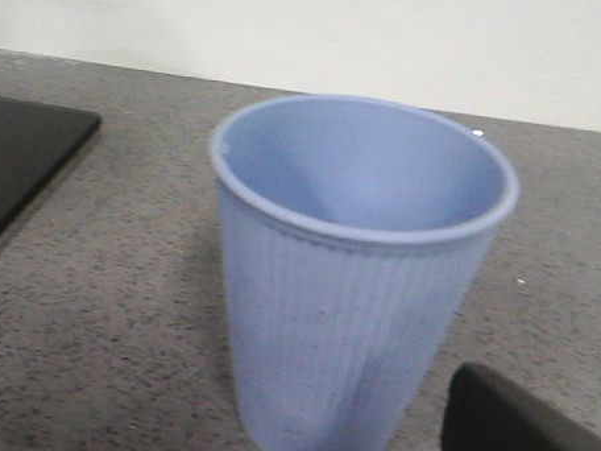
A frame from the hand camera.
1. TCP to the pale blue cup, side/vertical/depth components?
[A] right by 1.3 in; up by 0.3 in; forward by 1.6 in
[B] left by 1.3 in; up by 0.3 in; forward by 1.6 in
A
